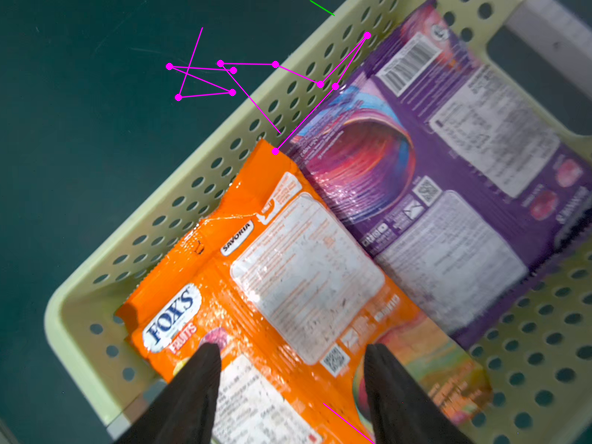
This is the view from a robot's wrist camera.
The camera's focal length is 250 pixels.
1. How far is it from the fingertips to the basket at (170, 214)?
approximately 94 millimeters
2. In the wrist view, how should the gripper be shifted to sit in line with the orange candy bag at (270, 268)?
10 millimeters to the left; 4 millimeters up
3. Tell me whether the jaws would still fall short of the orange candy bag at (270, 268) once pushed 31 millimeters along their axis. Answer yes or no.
yes
